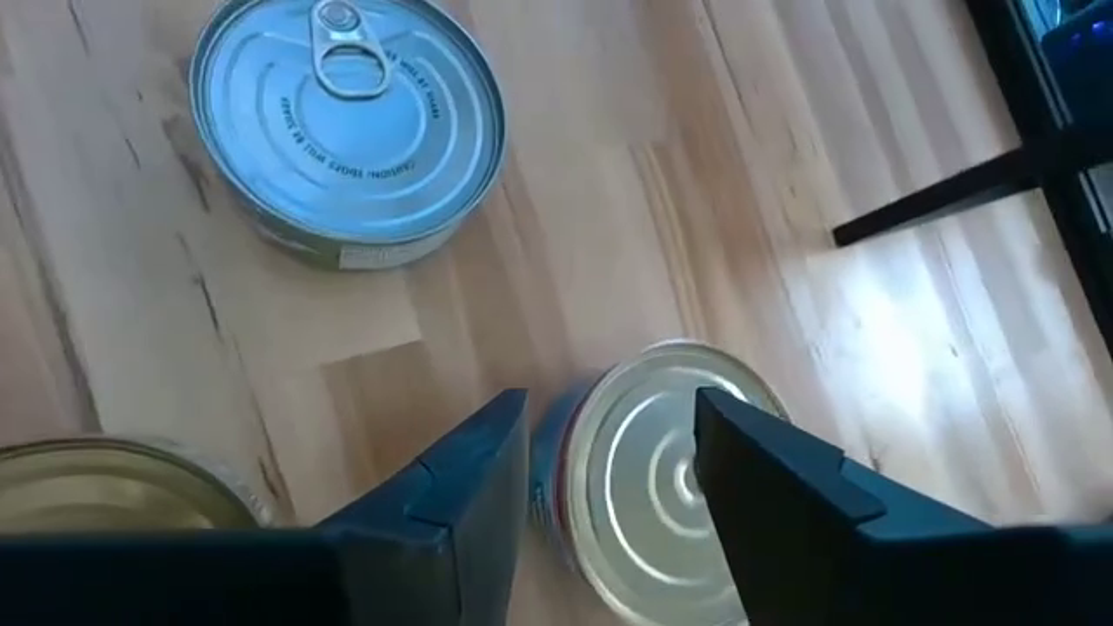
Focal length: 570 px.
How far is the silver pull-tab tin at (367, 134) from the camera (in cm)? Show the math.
Real size ≈ 8.4 cm
Opposite edges: (199, 134), (505, 134)
Size in pixels = 505 − 199 = 306 px
Depth = focal length × real size ÷ size in pixels = 570 × 8.4 ÷ 306 = 15.6 cm
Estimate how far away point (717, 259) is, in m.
0.244
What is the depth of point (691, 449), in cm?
17.0
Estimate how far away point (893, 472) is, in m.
0.258
